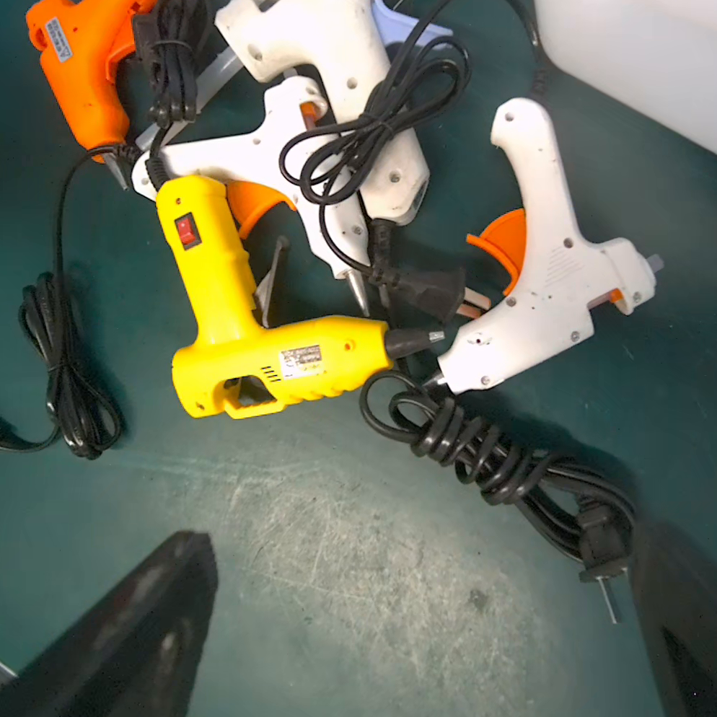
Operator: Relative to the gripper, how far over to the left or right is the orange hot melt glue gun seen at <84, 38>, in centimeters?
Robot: 19.4 cm left.
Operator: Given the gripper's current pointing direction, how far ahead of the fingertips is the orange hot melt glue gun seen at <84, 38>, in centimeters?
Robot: About 24.4 cm.
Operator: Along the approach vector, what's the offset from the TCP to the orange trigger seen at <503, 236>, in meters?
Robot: About 0.168 m.
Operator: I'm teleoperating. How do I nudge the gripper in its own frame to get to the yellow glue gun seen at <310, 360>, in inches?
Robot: 2.1 in left, 1.6 in down, 5.1 in forward.
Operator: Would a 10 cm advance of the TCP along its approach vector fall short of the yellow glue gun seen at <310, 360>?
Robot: Yes.
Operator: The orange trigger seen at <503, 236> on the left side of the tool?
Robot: No.
